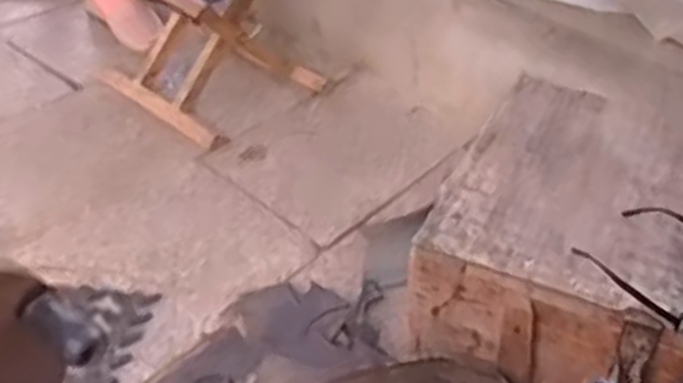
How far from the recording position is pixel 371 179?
1370mm

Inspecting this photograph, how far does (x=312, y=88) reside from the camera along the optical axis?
1.550 m

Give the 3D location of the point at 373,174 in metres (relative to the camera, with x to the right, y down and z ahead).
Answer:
(0.056, -0.030, 1.385)

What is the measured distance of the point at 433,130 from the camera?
1.455m

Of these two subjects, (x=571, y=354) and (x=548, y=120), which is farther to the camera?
(x=548, y=120)

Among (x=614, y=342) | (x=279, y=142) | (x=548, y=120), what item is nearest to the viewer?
(x=614, y=342)

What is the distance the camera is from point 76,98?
1.541 metres

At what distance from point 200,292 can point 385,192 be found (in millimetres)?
320

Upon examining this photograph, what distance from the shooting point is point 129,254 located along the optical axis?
124.4 cm

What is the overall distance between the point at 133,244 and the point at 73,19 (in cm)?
71.9

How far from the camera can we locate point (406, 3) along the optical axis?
1443mm

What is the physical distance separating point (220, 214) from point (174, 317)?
189 mm

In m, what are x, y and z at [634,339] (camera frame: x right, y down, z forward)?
(0.295, 0.151, 0.821)

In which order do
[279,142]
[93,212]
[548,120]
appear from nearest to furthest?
[548,120], [93,212], [279,142]

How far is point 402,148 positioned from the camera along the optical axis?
142.8cm

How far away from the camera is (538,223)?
3.004 feet

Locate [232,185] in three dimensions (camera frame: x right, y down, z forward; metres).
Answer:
(-0.162, -0.014, 1.355)

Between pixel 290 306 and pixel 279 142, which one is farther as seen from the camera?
pixel 279 142

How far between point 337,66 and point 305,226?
0.448m

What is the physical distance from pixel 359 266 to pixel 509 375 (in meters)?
0.329

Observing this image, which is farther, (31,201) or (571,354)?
(31,201)

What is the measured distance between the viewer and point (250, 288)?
1.191 m

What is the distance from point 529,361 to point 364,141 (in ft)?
2.100
